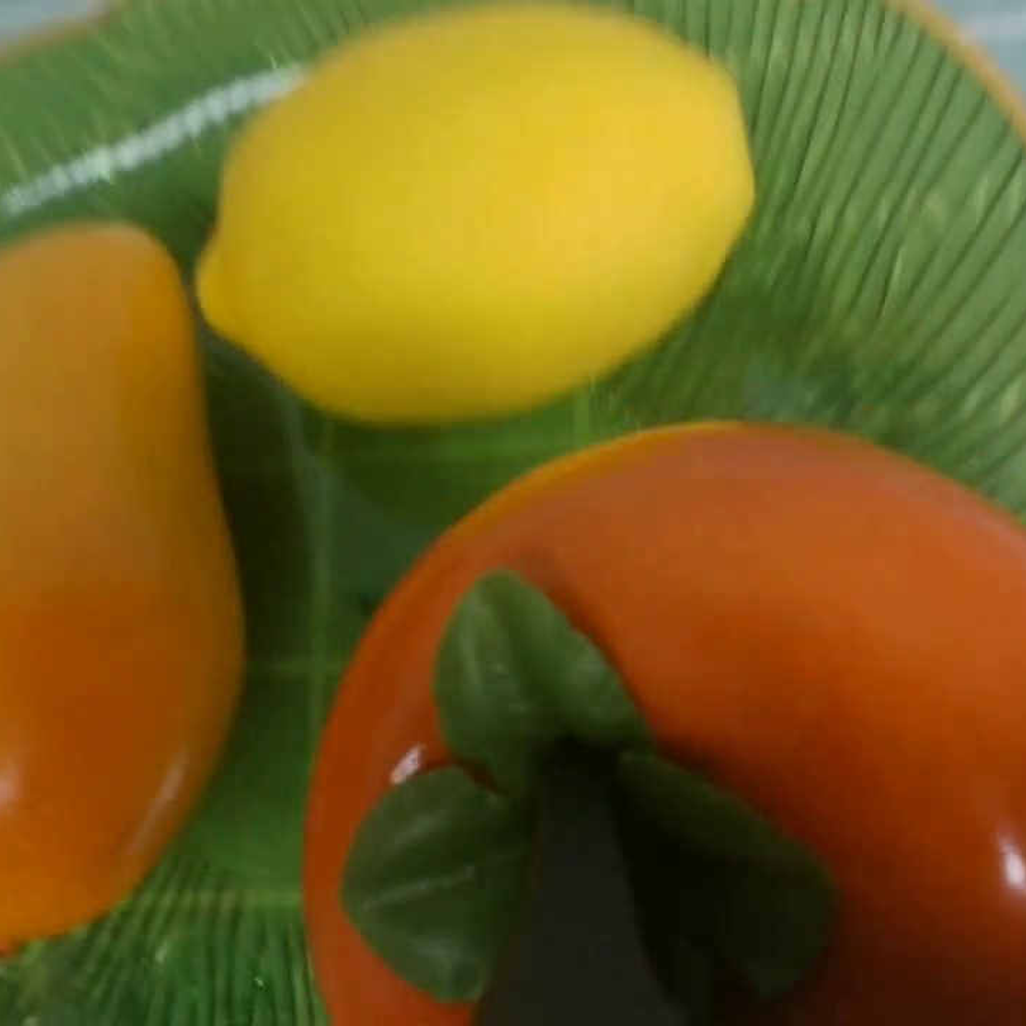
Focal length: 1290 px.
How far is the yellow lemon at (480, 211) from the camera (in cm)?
20.4
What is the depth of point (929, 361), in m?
0.20
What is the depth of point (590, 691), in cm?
10.3
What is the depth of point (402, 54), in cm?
20.4
